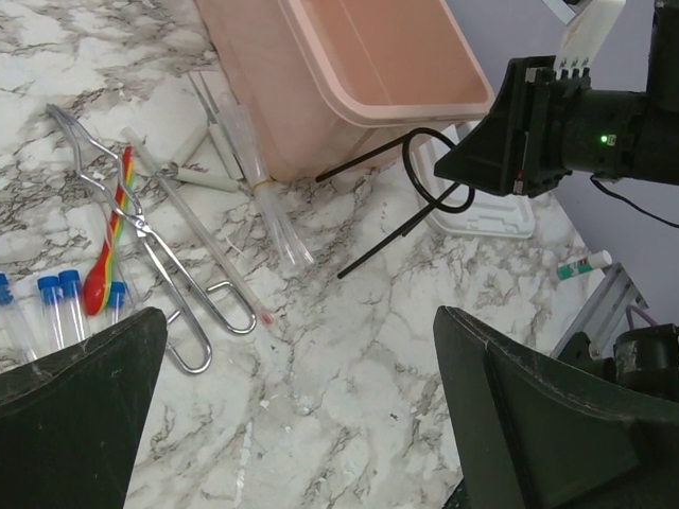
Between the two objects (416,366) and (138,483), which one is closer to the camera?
(138,483)

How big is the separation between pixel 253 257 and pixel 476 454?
0.316m

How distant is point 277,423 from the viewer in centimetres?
36.3

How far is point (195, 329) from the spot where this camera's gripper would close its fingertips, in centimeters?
22.9

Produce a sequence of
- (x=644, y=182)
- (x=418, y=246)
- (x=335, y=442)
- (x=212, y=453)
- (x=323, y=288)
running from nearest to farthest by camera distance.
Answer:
(x=212, y=453), (x=335, y=442), (x=323, y=288), (x=418, y=246), (x=644, y=182)

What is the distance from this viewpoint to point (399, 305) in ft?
1.585

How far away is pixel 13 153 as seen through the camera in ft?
1.064

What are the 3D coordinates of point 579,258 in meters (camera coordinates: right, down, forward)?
(0.382, 0.006, 0.739)

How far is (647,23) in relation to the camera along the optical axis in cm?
63.2

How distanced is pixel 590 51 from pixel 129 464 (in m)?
0.376

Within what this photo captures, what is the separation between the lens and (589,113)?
0.311 meters

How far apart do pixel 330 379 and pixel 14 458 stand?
34.5cm

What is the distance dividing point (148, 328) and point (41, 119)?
0.304 meters

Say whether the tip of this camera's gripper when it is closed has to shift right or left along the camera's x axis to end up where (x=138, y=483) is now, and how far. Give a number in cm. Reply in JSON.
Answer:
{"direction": "left", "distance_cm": 12.0}

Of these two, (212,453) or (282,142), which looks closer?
(212,453)

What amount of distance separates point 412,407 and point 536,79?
303mm

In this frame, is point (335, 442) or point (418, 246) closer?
point (335, 442)

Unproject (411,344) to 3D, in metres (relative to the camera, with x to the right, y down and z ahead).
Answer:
(0.073, 0.092, 0.472)

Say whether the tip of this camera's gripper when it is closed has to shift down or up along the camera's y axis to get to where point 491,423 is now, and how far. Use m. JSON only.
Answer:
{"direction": "down", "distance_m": 0.017}

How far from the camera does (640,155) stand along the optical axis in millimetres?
292

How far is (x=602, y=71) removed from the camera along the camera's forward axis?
0.688m

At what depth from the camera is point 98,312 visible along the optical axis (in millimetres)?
316

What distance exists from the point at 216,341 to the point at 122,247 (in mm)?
102

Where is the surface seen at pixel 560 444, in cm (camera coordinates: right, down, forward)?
(3.6, 3.1, 7.5)

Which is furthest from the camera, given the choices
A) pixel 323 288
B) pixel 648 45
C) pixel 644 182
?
pixel 644 182

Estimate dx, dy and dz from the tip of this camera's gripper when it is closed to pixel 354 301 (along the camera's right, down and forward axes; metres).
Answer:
(0.027, 0.026, 0.303)

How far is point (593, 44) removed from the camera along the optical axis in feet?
1.080
